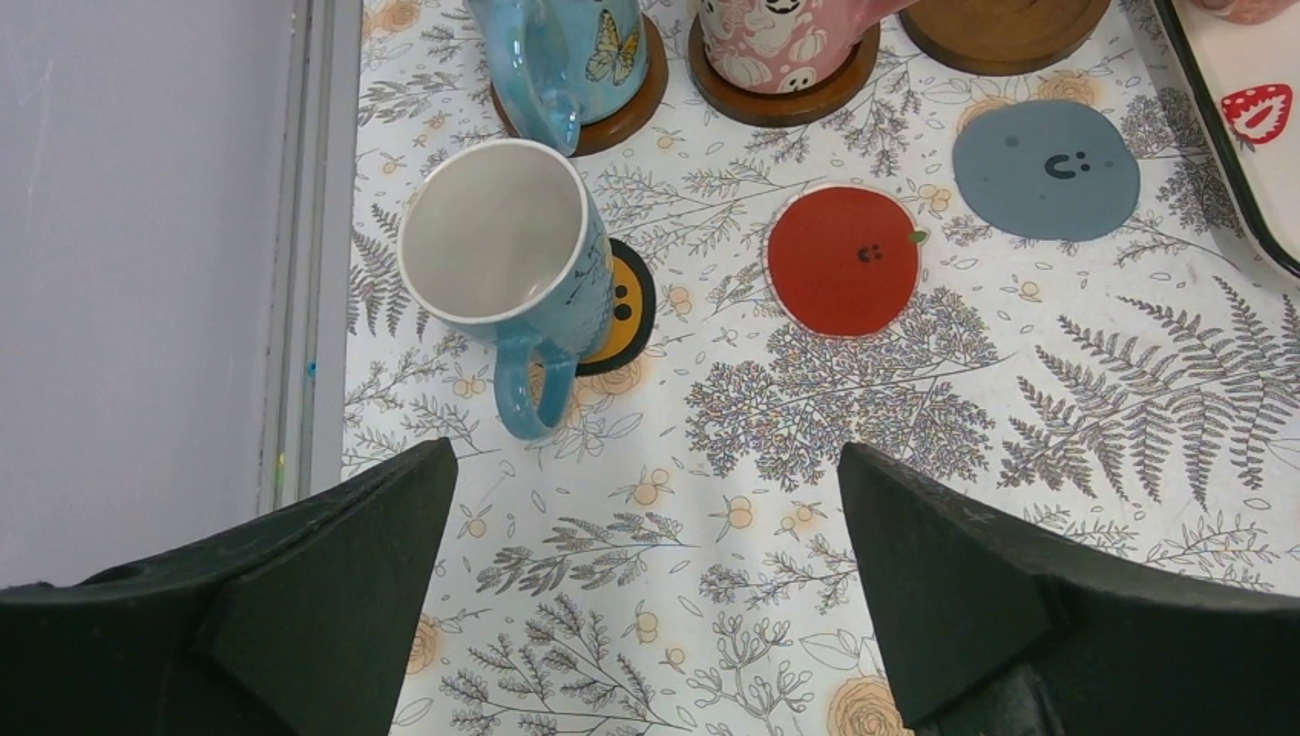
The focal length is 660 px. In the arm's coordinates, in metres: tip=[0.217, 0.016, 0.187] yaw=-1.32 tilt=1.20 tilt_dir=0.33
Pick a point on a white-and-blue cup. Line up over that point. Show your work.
White-and-blue cup: at (503, 244)
Going straight down, the gripper lands at: (714, 528)
Gap right in the picture ≈ -0.094 m
Gap up in the picture ≈ 0.132 m
Picture right, in the arm's axes = (cos(yaw), sin(yaw)) = (cos(-1.32), sin(-1.32)) = (0.248, -0.969)
Picture up, in the arm's axes = (-sin(yaw), cos(yaw)) = (0.969, 0.248)
Move = gap right × picture right + gap up × picture up = -0.094 × (0.248, -0.969) + 0.132 × (0.969, 0.248) = (0.105, 0.124) m
New position = tip + move = (0.217, 0.016) + (0.105, 0.124) = (0.322, 0.140) m
Distance to move = √(0.105² + 0.124²) = 0.162 m
Lined up before moving (within 0.02 m)? 0.162 ≥ 0.02, so no
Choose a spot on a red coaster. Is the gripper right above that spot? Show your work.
Red coaster: at (846, 238)
Going straight down, the gripper lands at: (714, 528)
Gap right in the picture ≈ 0.074 m
Gap up in the picture ≈ 0.148 m
Picture right, in the arm's axes = (cos(yaw), sin(yaw)) = (cos(-1.32), sin(-1.32)) = (0.248, -0.969)
Picture up, in the arm's axes = (-sin(yaw), cos(yaw)) = (0.969, 0.248)
Move = gap right × picture right + gap up × picture up = 0.074 × (0.248, -0.969) + 0.148 × (0.969, 0.248) = (0.162, -0.035) m
New position = tip + move = (0.217, 0.016) + (0.162, -0.035) = (0.379, -0.019) m
Distance to move = √(0.162² + (-0.035)²) = 0.166 m
Lined up (within 0.02 m)? 0.166 ≥ 0.02, so no
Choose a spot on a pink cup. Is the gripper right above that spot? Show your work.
Pink cup: at (778, 42)
Going straight down, the gripper lands at: (714, 528)
Gap right in the picture ≈ 0.043 m
Gap up in the picture ≈ 0.231 m
Picture right, in the arm's axes = (cos(yaw), sin(yaw)) = (cos(-1.32), sin(-1.32)) = (0.248, -0.969)
Picture up, in the arm's axes = (-sin(yaw), cos(yaw)) = (0.969, 0.248)
Move = gap right × picture right + gap up × picture up = 0.043 × (0.248, -0.969) + 0.231 × (0.969, 0.248) = (0.235, 0.016) m
New position = tip + move = (0.217, 0.016) + (0.235, 0.016) = (0.452, 0.032) m
Distance to move = √(0.235² + 0.016²) = 0.236 m
Lined up (within 0.02 m)? 0.236 ≥ 0.02, so no
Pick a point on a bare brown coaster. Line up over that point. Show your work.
Bare brown coaster: at (986, 37)
Going straight down, the gripper lands at: (714, 528)
Gap right in the picture ≈ 0.157 m
Gap up in the picture ≈ 0.260 m
Picture right, in the arm's axes = (cos(yaw), sin(yaw)) = (cos(-1.32), sin(-1.32)) = (0.248, -0.969)
Picture up, in the arm's axes = (-sin(yaw), cos(yaw)) = (0.969, 0.248)
Move = gap right × picture right + gap up × picture up = 0.157 × (0.248, -0.969) + 0.260 × (0.969, 0.248) = (0.291, -0.088) m
New position = tip + move = (0.217, 0.016) + (0.291, -0.088) = (0.508, -0.072) m
Distance to move = √(0.291² + (-0.088)²) = 0.304 m
Lined up before moving (within 0.02 m)? 0.304 ≥ 0.02, so no
